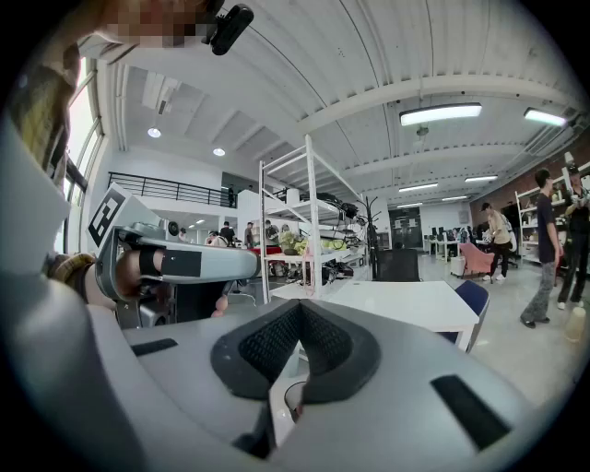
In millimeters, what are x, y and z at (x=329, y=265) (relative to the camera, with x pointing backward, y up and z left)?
(-1945, -504, -434)

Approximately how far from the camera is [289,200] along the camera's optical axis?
143.6 cm

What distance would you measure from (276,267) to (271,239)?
130.4 centimetres

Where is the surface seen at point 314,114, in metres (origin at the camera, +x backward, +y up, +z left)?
(-1.639, 1.662, -0.218)

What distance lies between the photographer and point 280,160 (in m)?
1.216

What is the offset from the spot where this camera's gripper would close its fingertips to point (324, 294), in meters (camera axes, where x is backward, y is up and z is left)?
(-1.069, -0.519, -0.228)

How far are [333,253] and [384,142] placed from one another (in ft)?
8.535

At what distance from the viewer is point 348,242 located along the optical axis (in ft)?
5.804

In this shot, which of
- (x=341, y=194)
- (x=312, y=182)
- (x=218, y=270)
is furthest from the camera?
(x=341, y=194)

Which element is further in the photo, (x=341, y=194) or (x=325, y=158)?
(x=325, y=158)

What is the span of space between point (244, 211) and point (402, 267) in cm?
679.0

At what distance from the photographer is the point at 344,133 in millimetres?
2073

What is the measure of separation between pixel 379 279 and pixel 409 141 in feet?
8.915

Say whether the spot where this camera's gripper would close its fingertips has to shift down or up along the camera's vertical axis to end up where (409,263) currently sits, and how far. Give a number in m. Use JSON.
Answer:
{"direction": "down", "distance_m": 0.312}

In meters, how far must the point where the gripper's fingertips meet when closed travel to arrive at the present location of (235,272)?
0.049

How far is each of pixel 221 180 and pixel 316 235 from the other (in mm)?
7273

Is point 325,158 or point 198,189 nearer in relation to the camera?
point 325,158

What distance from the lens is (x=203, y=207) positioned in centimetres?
567.2

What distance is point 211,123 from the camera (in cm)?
309.9

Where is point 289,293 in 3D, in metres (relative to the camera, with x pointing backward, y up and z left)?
(-1.246, -0.593, 0.090)

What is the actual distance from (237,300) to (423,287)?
2.286 metres

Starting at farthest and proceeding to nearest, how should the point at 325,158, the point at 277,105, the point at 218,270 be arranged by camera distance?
1. the point at 325,158
2. the point at 277,105
3. the point at 218,270

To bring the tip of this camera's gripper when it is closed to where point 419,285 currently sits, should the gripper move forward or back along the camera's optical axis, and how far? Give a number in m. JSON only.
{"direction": "forward", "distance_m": 0.719}

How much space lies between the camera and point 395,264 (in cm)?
140.5

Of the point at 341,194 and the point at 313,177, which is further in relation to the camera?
the point at 341,194

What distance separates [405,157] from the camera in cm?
252.7

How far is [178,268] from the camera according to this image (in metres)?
0.082
